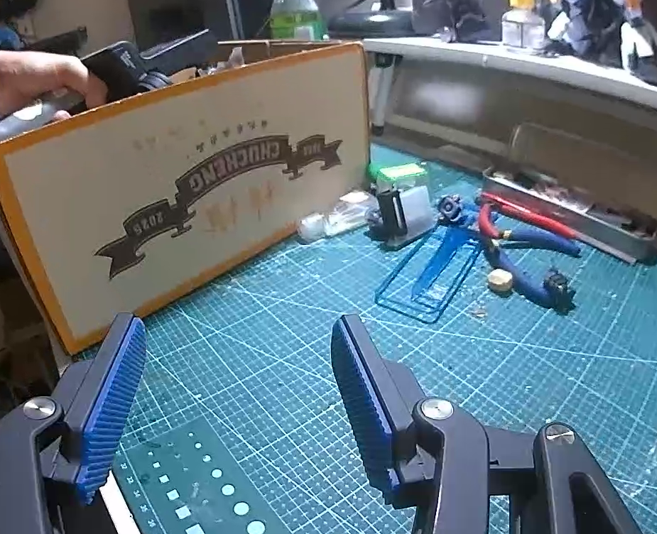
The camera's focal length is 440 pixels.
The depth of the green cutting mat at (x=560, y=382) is 240 millimetres.
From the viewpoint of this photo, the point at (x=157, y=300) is 306 millimetres away.
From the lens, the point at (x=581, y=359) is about 252 millimetres away.
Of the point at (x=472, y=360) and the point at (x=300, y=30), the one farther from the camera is the point at (x=300, y=30).
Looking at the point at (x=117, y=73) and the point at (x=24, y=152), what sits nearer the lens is the point at (x=24, y=152).
